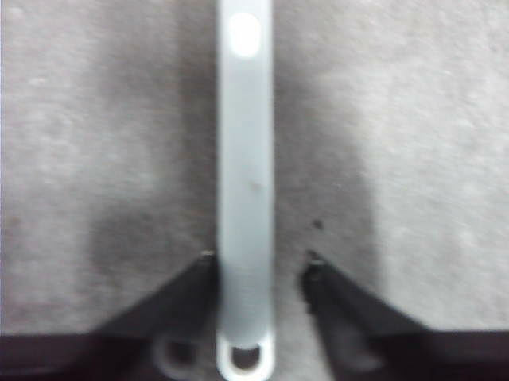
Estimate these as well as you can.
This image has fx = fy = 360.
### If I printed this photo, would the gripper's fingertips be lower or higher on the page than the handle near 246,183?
lower

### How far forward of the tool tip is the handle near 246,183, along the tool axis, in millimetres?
5 millimetres

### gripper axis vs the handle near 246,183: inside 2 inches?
yes

